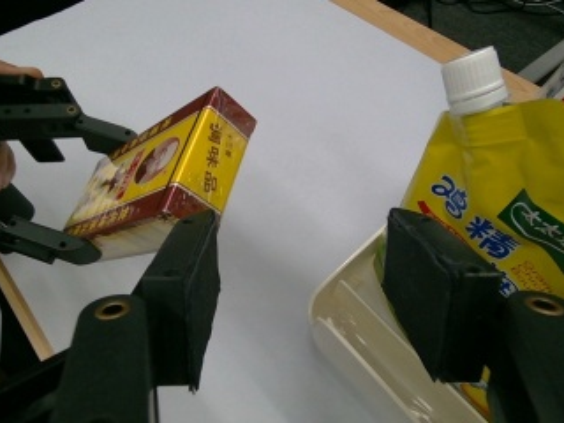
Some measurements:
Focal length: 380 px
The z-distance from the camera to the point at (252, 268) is 33cm.
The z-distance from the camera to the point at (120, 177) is 18cm.
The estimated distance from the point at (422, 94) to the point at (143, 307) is 45cm.
